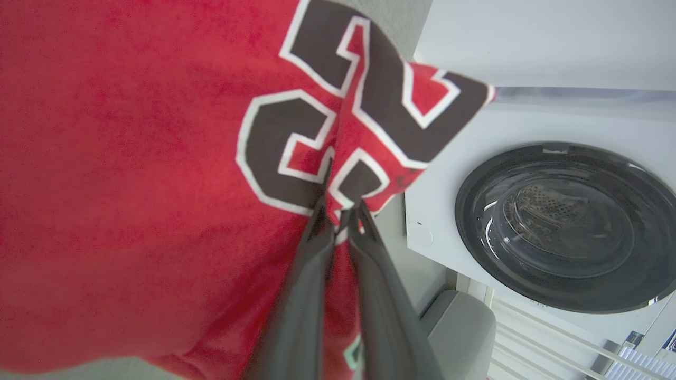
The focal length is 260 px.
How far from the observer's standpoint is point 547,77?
610 mm

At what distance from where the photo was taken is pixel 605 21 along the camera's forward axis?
1.430 feet

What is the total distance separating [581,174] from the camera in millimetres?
503

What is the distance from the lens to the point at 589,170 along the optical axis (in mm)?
494

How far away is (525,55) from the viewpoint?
0.579m

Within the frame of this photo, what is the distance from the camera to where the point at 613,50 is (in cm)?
47.5

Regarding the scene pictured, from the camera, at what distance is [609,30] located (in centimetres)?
44.6

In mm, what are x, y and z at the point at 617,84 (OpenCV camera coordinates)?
(624, -228, 534)

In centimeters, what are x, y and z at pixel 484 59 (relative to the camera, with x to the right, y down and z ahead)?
(36.8, -31.9, 62.8)

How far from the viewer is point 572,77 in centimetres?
57.6

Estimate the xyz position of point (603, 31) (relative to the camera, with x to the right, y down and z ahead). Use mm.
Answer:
(506, -295, 452)

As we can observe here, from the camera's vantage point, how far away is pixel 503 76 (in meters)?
0.657
